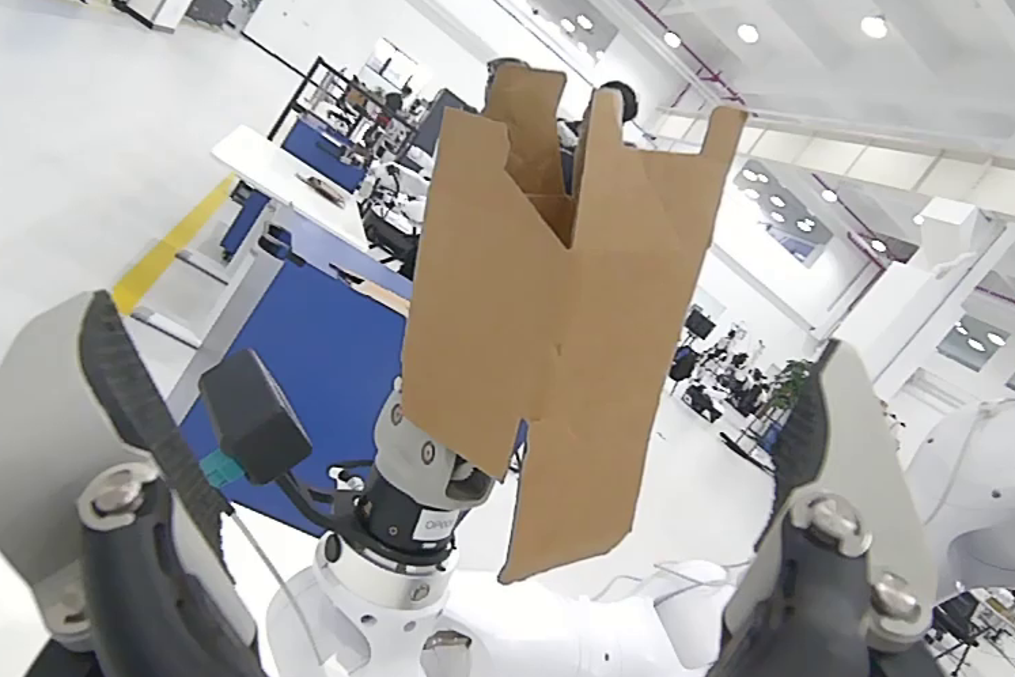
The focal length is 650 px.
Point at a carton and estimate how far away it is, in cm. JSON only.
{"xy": [572, 291], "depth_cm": 24.8}
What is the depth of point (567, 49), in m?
6.588
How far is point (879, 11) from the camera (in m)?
4.640
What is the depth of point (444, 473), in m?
0.320
